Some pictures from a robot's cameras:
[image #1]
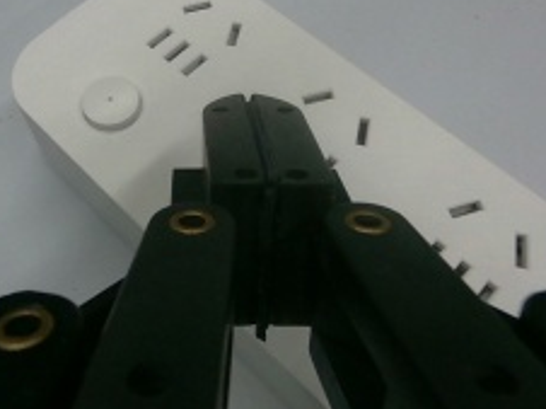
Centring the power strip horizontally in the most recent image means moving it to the left.
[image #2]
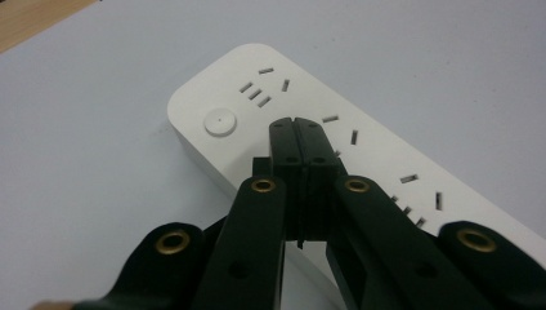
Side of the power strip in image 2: right.
